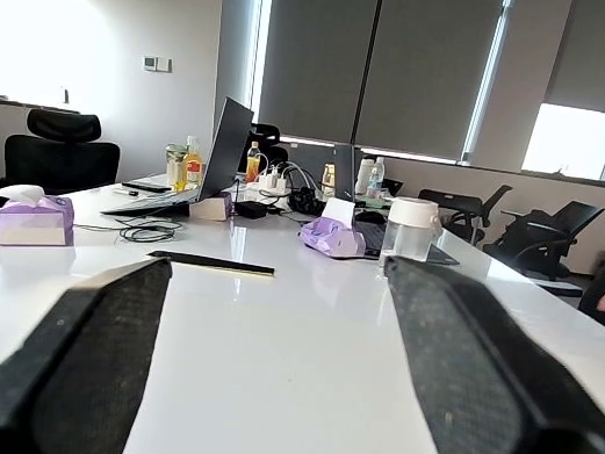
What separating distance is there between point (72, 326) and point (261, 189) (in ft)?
4.25

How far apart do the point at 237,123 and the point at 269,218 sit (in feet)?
0.89

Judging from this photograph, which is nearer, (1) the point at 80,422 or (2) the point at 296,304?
(1) the point at 80,422

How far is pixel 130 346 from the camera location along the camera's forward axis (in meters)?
0.08

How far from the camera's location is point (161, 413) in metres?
0.27

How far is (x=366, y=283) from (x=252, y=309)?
0.787 feet

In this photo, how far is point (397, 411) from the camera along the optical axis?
0.31 metres

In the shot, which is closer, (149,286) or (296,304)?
(149,286)

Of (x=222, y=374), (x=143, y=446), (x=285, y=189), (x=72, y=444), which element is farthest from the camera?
(x=285, y=189)

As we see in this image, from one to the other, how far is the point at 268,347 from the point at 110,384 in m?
0.33

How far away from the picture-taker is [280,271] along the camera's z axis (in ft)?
2.03

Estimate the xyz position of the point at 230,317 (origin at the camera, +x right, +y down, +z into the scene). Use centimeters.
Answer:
(-9.0, 11.3, 42.8)

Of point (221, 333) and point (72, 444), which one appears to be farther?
point (221, 333)

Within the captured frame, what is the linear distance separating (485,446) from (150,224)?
796mm

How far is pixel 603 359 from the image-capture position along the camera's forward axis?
0.47 metres

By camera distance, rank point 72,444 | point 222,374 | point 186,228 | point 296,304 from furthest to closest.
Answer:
point 186,228
point 296,304
point 222,374
point 72,444

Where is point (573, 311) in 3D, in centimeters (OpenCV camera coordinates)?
(47.6, 15.0, 63.3)

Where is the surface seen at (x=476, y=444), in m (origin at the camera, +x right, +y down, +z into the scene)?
(0.030, 0.037, 0.059)

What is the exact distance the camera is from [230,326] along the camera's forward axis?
0.41 m

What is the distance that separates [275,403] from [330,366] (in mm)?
83

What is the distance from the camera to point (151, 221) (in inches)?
31.24

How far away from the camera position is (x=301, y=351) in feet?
1.25

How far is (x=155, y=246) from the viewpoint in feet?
2.10
